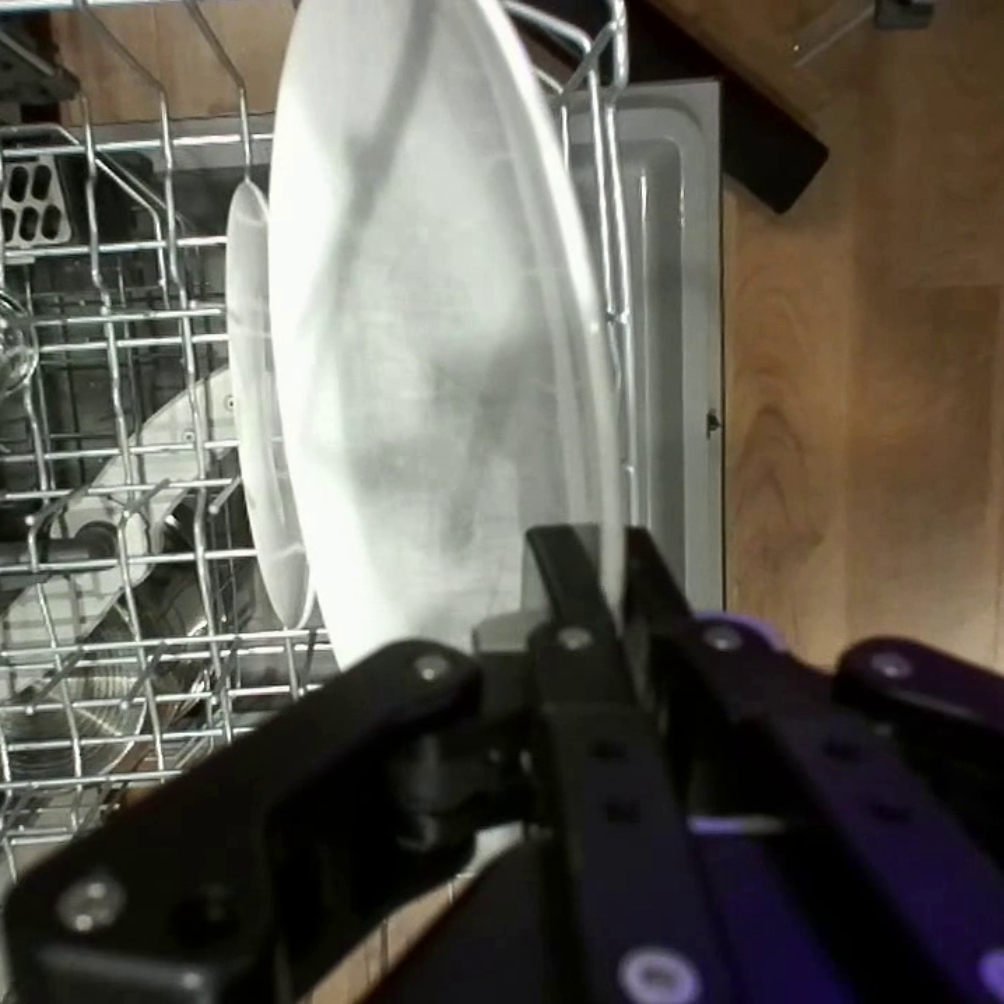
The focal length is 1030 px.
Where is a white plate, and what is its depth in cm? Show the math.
Location: (241, 327)
Edges: (236, 190), (286, 624)
Size in the image = √((286 − 236)² + (624 − 190)²) = 437 px
Physical size ≈ 20.2 cm
Distance = focal length × physical size / size in the image = 1030 × 20.2 / 437 = 47.6 cm
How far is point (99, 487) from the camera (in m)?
0.571
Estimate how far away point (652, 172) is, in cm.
88.6
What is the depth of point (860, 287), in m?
1.111
